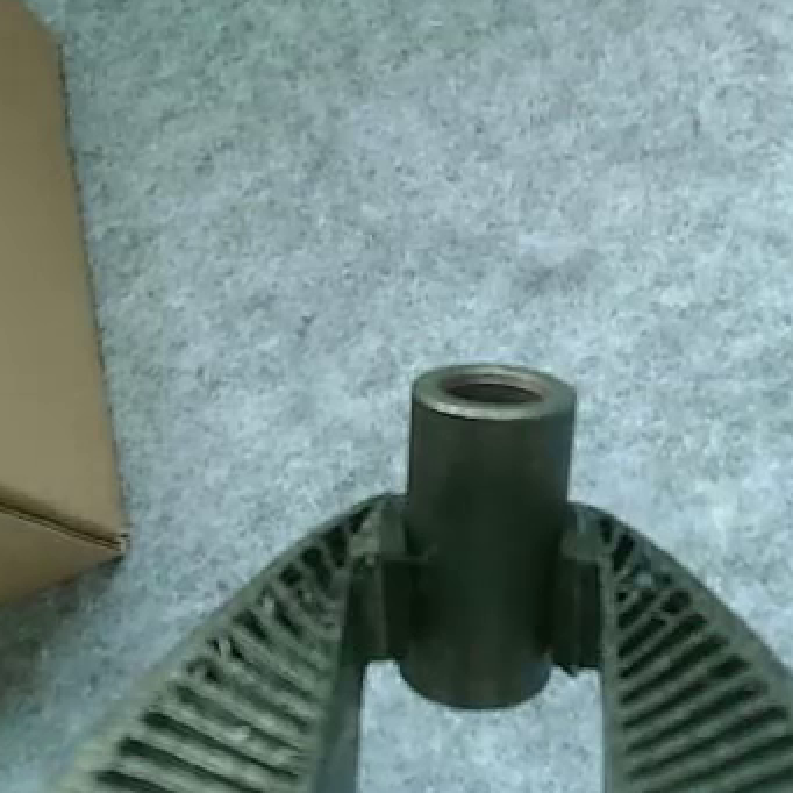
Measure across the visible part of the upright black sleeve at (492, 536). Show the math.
True size ≈ 1.8 cm
Opposite edges: (406, 532), (564, 540)
Size in the image = sqrt((564 - 406)^2 + (540 - 532)^2) = 158 px
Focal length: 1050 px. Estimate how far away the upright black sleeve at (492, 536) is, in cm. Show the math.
Distance from the camera = focal length * true size / size in the image = 1050 * 1.8 / 158 = 12.0 cm
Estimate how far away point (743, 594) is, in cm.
17.3
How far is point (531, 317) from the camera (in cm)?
20.4
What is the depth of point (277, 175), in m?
0.237
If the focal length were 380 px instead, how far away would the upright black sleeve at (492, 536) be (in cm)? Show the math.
Distance from the camera = focal length * true size / size in the image = 380 * 1.8 / 158 = 4.3 cm
